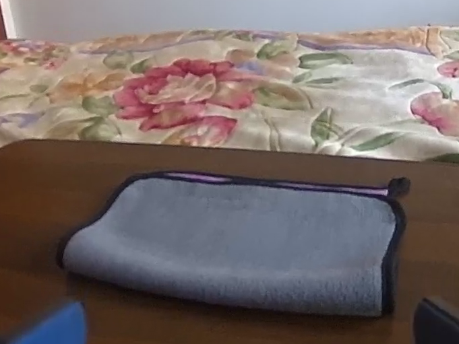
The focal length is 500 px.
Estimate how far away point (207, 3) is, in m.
1.776
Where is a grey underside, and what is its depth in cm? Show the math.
Location: (275, 248)
Opposite edges: (76, 232), (383, 257)
Apparent size = √((383 - 76)² + (257 - 232)²) = 308 px
Real size ≈ 27.9 cm
Depth = focal length × real size / apparent size = 500 × 27.9 / 308 = 45.3 cm
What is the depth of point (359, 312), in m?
0.370
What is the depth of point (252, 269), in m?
0.421
